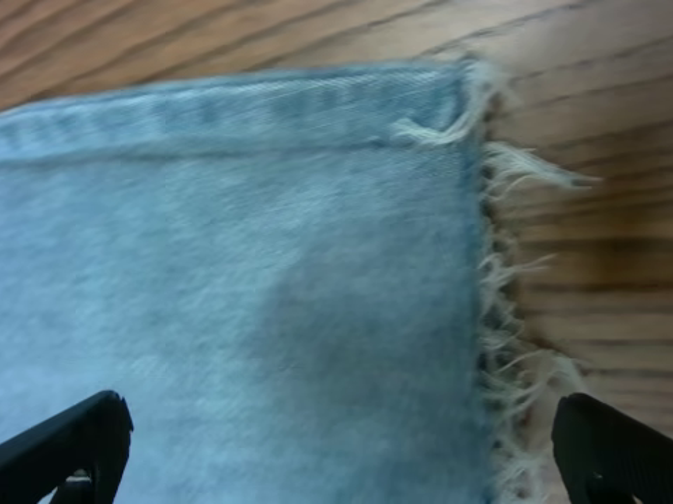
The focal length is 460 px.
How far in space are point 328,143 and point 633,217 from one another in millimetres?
79

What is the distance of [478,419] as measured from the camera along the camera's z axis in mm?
131

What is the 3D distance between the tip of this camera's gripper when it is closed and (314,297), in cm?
5.1

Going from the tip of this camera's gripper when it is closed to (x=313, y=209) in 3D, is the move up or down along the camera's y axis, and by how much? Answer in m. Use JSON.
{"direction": "up", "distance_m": 0.047}

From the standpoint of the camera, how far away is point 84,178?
6.43 inches

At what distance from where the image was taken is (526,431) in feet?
0.425

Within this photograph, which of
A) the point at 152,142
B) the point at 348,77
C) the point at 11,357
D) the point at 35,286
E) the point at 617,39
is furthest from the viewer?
the point at 11,357

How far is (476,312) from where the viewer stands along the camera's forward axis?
0.124 metres

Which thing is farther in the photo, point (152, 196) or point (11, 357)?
point (11, 357)

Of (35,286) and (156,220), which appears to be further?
(35,286)

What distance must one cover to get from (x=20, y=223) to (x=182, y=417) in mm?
101

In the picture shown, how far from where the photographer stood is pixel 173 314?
0.163 metres

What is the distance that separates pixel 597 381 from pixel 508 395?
0.023 metres

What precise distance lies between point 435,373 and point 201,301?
0.266ft

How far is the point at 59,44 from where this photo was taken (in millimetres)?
152

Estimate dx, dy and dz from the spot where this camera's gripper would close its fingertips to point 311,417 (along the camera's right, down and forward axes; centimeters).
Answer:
(-0.9, 2.1, 5.8)

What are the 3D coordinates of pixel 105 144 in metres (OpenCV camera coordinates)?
(-0.079, -0.037, 0.156)

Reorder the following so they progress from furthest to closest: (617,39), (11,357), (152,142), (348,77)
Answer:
1. (11,357)
2. (152,142)
3. (348,77)
4. (617,39)

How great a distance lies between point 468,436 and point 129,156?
0.461 feet

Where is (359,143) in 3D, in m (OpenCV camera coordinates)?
(0.006, -0.030, 0.124)

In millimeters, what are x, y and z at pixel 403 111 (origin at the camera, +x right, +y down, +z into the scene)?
(17, -36, 116)

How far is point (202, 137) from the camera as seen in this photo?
0.463ft

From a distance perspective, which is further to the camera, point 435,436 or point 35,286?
point 35,286

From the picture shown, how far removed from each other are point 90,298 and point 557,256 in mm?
165

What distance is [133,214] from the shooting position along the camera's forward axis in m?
0.158

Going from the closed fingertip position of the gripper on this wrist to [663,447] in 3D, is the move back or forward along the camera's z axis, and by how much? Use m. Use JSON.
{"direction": "back", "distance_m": 0.028}

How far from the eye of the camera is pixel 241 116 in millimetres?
134
